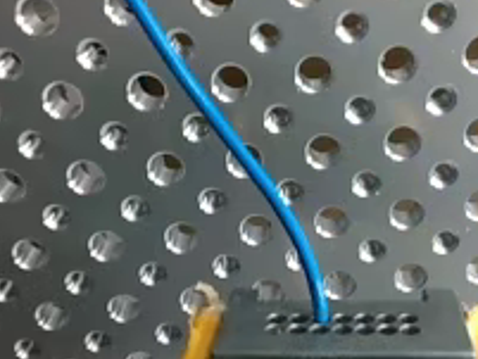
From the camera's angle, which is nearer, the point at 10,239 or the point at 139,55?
the point at 139,55

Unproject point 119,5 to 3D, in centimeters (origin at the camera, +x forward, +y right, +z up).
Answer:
(17.0, -2.6, 3.9)

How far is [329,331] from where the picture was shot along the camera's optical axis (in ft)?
0.371

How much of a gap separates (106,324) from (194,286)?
28mm

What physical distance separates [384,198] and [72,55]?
0.082 meters

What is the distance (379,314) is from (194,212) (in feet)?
0.268

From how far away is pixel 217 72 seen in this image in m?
0.174

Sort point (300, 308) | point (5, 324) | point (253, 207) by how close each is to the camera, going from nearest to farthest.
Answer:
1. point (300, 308)
2. point (253, 207)
3. point (5, 324)

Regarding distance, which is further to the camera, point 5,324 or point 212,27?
point 5,324

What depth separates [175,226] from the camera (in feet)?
0.637

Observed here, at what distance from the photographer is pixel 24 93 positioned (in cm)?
17.9

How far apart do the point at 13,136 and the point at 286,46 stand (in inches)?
2.74

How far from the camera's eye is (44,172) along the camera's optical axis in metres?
0.187

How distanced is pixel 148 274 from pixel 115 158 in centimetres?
3.5

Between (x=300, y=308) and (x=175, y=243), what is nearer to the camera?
(x=300, y=308)

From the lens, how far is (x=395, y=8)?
164 millimetres

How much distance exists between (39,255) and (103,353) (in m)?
0.033

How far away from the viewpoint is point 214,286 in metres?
0.197

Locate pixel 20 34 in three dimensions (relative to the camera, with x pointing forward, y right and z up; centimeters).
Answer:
(17.3, -4.9, 3.2)

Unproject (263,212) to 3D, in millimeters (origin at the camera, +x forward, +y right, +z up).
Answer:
(186, 6, -9)

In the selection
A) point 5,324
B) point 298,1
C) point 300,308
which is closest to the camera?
point 300,308

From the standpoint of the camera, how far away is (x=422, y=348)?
4.14 inches

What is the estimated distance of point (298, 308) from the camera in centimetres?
12.0
